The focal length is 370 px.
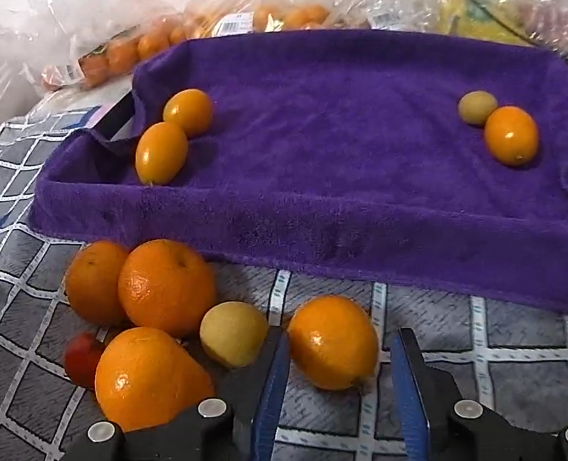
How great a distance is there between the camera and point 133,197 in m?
0.17

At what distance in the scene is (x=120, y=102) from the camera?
256 mm

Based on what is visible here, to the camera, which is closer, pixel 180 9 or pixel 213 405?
pixel 213 405

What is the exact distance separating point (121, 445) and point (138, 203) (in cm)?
12.3

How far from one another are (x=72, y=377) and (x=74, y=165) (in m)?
0.14

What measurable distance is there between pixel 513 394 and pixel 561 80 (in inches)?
8.63

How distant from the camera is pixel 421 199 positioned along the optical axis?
0.18 m

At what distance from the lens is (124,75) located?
0.39 meters

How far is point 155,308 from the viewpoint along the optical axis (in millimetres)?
134

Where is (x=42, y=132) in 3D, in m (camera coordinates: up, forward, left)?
(0.103, 0.323, 0.258)

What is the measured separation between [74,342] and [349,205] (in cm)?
13.0

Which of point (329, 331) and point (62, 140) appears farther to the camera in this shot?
point (62, 140)

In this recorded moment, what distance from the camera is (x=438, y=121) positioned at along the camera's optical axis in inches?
8.54

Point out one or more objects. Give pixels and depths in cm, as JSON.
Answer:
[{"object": "yellow fruit", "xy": [233, 334], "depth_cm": 13.0}, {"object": "small orange", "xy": [333, 344], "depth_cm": 11.5}, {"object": "small red fruit", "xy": [82, 355], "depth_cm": 13.4}, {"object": "purple towel", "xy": [364, 147], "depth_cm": 21.2}]

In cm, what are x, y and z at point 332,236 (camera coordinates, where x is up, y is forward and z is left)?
(-0.2, 14.6, -1.9)

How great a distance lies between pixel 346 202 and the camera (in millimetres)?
139

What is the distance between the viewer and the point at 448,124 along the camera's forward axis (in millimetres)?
213

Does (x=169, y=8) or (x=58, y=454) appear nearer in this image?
(x=58, y=454)
